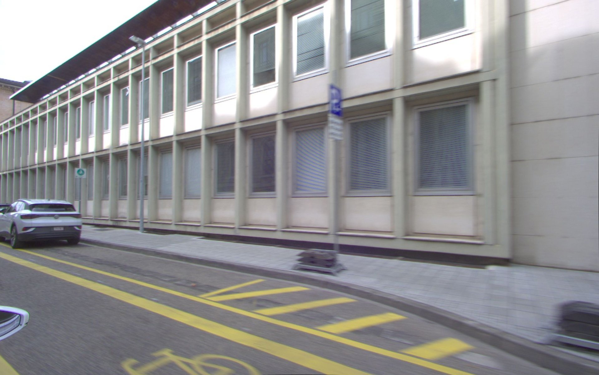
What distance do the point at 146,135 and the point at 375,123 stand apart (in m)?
11.8

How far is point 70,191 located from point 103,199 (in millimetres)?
4054

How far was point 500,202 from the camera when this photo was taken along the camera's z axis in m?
6.60

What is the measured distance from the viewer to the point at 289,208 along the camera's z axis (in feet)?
33.4

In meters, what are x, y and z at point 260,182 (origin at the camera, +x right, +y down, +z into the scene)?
(-1.53, -0.42, 11.90)

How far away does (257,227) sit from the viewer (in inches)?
424

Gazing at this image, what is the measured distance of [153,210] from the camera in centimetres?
1448

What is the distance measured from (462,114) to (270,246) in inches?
257

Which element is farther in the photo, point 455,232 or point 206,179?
point 206,179

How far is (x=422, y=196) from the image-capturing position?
7785mm

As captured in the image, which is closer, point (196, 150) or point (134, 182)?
point (196, 150)

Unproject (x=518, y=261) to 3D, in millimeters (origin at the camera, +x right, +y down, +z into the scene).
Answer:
(4844, 1451, 6796)

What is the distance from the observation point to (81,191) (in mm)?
18854

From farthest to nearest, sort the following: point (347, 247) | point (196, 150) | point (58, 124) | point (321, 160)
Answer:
point (58, 124) > point (196, 150) > point (321, 160) > point (347, 247)

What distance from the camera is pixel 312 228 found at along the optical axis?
31.6 ft

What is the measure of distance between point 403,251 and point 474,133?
3.21 meters

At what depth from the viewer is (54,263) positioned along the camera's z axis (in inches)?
304

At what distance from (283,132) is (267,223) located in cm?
304

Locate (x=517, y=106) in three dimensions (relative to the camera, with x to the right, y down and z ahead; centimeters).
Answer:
(489, -187, 688)

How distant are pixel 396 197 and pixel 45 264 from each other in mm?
8877

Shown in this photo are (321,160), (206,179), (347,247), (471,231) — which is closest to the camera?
(471,231)

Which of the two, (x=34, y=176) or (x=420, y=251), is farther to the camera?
(x=34, y=176)

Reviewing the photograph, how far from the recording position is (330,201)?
8.92m
